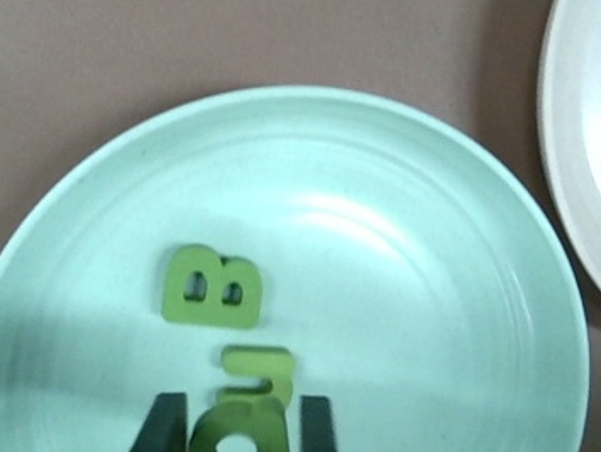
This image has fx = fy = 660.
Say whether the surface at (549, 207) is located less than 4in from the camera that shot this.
no

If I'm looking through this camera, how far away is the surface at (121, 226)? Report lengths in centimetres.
approximately 20.3cm

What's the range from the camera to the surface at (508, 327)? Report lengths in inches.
approximately 9.2in

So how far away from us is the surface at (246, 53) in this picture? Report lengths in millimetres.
approximately 214mm

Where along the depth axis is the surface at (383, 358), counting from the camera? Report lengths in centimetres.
approximately 23.7cm

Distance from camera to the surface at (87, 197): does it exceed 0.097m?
yes

